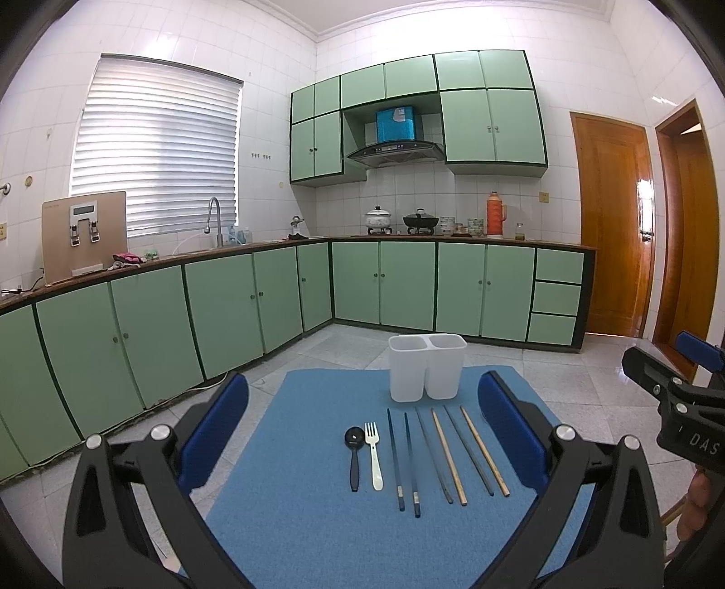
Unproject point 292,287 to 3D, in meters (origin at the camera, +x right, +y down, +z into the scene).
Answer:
(-0.528, -0.076, 2.024)

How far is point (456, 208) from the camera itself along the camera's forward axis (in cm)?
233.9

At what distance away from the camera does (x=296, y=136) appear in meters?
2.419

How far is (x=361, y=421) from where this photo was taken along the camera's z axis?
483 millimetres

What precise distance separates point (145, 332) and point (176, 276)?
1.105 ft

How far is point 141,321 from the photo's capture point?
40.61 inches

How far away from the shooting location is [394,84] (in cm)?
184.8

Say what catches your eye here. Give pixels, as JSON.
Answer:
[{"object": "white wall tiles", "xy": [453, 27]}, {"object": "window blinds", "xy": [156, 151]}]

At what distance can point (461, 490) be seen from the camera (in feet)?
0.987

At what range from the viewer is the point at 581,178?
170.7 cm

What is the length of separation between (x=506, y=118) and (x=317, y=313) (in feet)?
7.234

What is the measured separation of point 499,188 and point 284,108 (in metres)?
2.261

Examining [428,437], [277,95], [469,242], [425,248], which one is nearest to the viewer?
[428,437]

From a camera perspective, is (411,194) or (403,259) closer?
(403,259)

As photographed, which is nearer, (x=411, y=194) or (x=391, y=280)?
(x=391, y=280)

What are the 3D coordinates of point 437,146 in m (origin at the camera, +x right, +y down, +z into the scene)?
(0.567, -1.169, 1.878)

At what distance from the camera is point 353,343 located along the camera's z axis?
2130 millimetres

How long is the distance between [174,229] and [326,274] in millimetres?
1338
